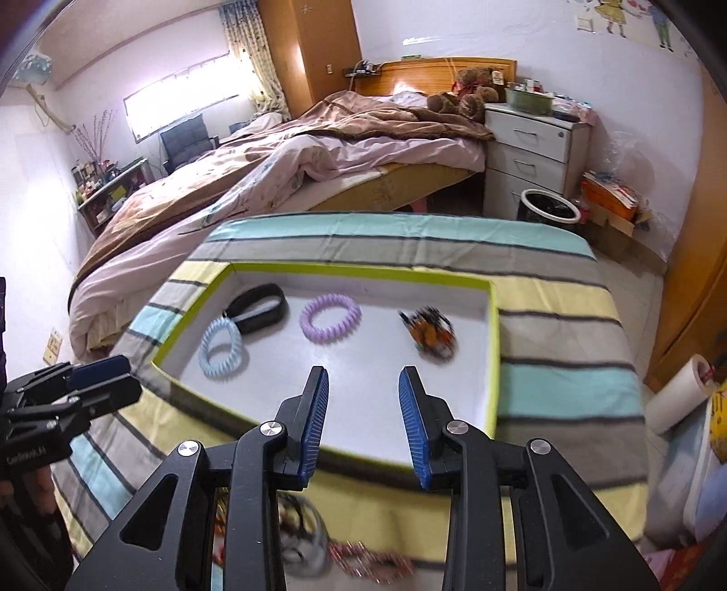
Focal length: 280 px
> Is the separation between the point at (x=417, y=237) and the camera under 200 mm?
No
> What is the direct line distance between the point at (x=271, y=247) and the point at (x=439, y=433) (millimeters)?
347 mm
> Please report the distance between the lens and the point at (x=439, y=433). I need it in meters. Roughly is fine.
0.08 m
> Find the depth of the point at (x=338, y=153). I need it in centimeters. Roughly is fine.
82 cm
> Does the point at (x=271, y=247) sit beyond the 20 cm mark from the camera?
Yes
